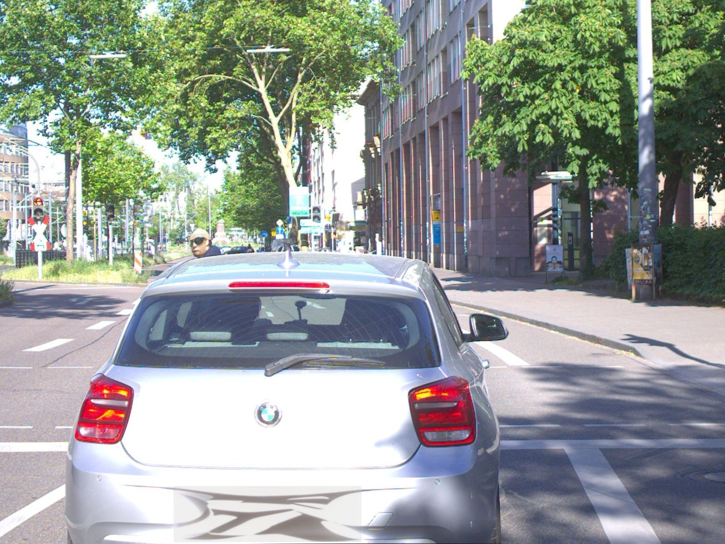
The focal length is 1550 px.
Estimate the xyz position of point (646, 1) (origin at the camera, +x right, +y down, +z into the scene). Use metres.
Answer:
(6.75, -6.38, 36.84)

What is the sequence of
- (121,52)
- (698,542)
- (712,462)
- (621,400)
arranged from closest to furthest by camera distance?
1. (698,542)
2. (712,462)
3. (621,400)
4. (121,52)

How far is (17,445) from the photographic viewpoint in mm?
11217

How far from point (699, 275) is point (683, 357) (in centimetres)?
1429

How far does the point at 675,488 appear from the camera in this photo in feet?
31.1

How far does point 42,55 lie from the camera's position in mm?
59476

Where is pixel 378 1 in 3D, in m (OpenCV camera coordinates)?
(0.79, -13.05, 75.36)

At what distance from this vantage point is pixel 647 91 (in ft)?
119

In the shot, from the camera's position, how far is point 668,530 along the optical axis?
26.2ft

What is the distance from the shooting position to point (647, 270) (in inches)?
1356

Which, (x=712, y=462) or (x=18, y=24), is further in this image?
(x=18, y=24)

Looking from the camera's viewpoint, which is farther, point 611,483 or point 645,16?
point 645,16

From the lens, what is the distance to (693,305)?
31488 mm

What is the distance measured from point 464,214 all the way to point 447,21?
10728mm

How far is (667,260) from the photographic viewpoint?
34073mm

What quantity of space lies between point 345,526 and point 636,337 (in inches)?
677

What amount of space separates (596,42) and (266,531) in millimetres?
31592

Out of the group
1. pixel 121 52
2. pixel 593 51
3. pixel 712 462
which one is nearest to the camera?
pixel 712 462

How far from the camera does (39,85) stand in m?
63.4

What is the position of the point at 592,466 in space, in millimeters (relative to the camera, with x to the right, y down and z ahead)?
(1532, 1288, 10335)

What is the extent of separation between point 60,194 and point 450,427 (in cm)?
5292

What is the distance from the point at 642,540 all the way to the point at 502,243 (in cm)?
5501

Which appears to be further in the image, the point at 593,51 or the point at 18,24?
the point at 18,24
